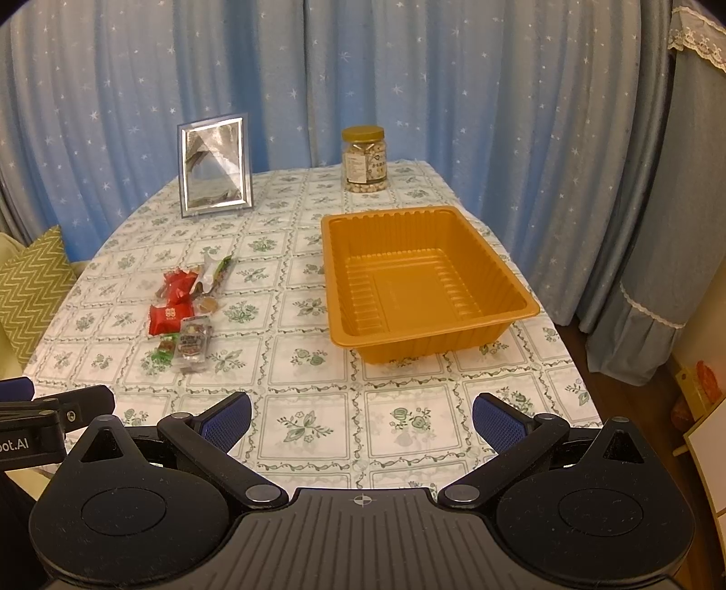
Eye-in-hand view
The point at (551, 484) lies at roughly 5.4 centimetres from the camera.
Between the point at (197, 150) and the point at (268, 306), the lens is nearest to the point at (268, 306).
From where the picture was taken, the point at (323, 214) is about 63.8 centimetres away.
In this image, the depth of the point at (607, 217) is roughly 102.8 centimetres.
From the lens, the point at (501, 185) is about 99.5 centimetres away.
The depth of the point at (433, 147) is 93.4 centimetres.
